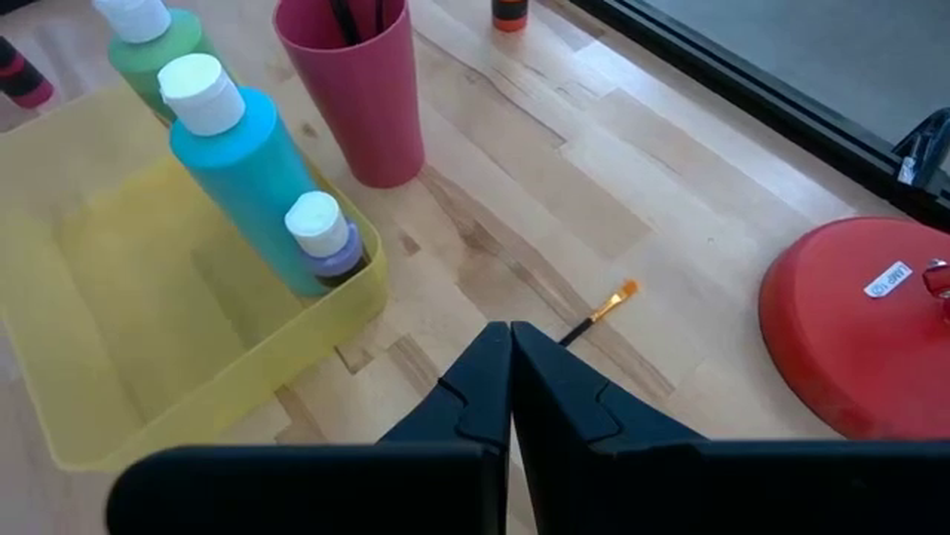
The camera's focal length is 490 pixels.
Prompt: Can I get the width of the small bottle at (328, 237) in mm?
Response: approx. 26mm

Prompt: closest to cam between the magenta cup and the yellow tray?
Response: the magenta cup

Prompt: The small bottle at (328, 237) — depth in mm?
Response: approx. 233mm

